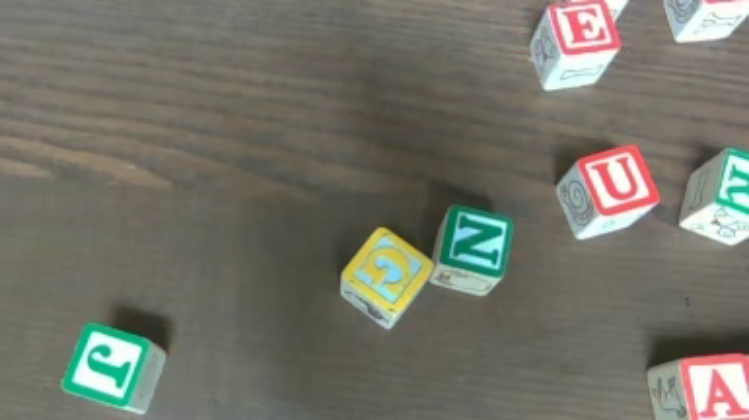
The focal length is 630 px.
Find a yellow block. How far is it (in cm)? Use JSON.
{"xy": [388, 271], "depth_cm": 27.3}
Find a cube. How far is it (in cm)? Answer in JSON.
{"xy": [473, 236], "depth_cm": 27.7}
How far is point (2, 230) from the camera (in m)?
0.311
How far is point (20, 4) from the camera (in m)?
0.347
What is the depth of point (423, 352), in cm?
29.5
